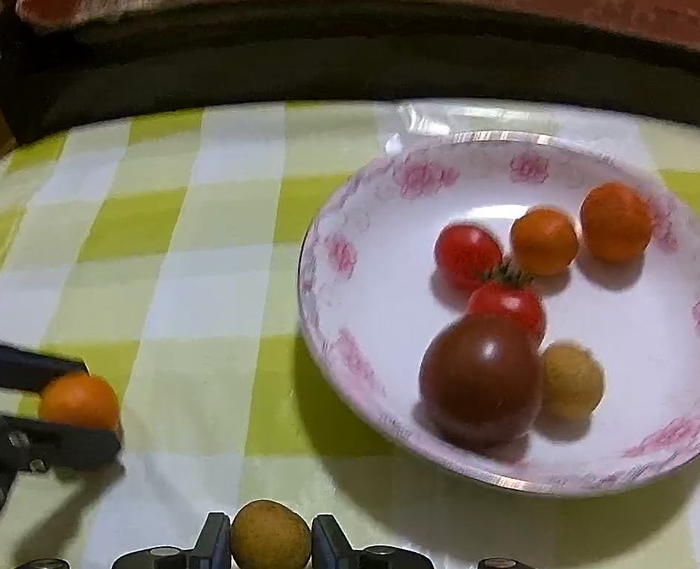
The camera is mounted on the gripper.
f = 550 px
- distance from camera to the small tan fruit at (271, 539) (cm)? Roughly is fine. Tell me briefly.
- 13 centimetres, roughly.
- distance from camera to pixel (150, 412) (cm)? Roughly is fine. Tell me briefly.
- 21 centimetres, roughly.
- distance from camera to pixel (643, 418) (cm)? Roughly is fine. Tell me briefly.
- 18 centimetres, roughly.
- distance from camera to pixel (581, 504) (cm)? Roughly is fine. Tell me briefly.
- 17 centimetres, roughly.
- distance from camera to pixel (525, 498) (cm)? Roughly is fine. Tell me briefly.
- 17 centimetres, roughly.
